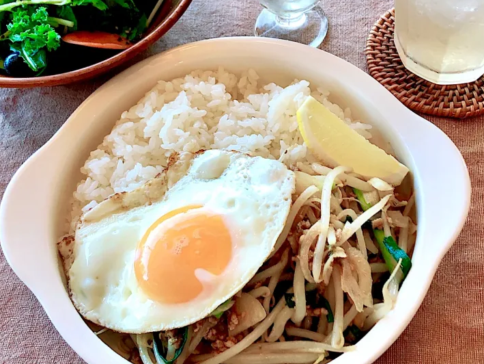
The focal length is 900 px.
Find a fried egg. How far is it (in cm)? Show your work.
Pixel: (178, 240)
Edge pixels: (76, 306), (291, 172)
Apparent size = √((291 − 76)² + (306 − 172)²) = 253 px
True size ≈ 12.5 cm
Distance = focal length × true size / apparent size = 900 × 12.5 / 253 = 44.5 cm
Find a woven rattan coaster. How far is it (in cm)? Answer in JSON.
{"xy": [444, 94], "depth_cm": 51.1}
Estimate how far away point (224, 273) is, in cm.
43.6
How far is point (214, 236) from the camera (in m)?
0.443
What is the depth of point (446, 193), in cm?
43.8
